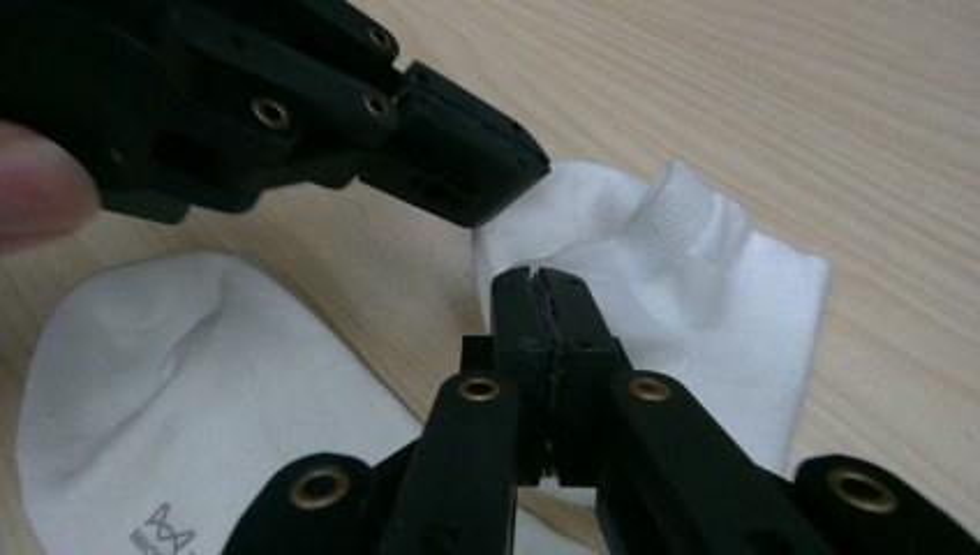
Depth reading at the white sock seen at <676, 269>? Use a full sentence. The distance between the lens and the white sock seen at <676, 269> is 12.8 centimetres.
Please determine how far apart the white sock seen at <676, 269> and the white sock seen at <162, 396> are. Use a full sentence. The distance of the white sock seen at <676, 269> from the white sock seen at <162, 396> is about 14.6 centimetres.
